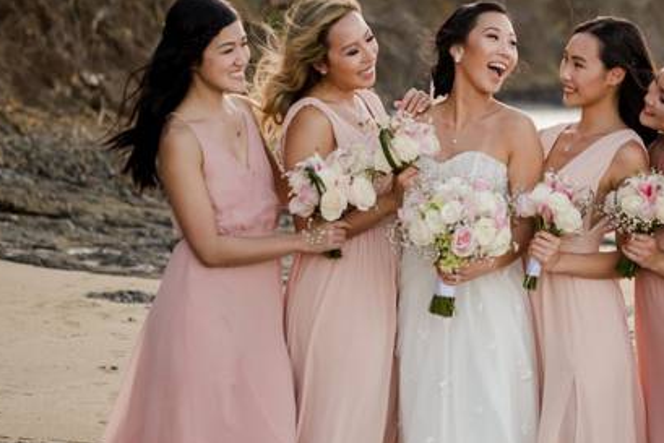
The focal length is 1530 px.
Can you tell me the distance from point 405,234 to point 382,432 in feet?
2.26

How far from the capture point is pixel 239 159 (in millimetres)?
5316

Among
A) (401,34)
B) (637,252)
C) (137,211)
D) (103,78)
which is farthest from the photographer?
(401,34)

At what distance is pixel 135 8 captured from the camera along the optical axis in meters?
28.2

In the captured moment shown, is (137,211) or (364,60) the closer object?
(364,60)

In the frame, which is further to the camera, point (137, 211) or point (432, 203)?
point (137, 211)

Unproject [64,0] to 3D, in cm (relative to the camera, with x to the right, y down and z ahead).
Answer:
(-434, -361, 2547)

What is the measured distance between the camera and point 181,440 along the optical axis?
16.4ft

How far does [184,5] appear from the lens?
5.31 metres

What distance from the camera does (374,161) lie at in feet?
16.7

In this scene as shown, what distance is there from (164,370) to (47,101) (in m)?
19.4

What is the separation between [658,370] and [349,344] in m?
1.05

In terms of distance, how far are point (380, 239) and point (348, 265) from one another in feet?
0.54

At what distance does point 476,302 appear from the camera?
521 cm

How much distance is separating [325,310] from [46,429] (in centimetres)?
255

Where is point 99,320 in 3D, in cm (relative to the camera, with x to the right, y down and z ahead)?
(-153, 66, 1039)

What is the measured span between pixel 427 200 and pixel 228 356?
2.73 ft

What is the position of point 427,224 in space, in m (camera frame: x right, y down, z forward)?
(0.31, 0.01, 4.91)

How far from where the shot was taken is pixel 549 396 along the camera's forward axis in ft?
16.7

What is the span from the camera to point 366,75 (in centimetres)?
559

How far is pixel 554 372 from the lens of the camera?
513cm

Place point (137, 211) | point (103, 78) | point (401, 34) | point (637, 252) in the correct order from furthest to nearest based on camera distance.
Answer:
point (401, 34)
point (103, 78)
point (137, 211)
point (637, 252)

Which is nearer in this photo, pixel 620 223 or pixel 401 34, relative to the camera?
pixel 620 223
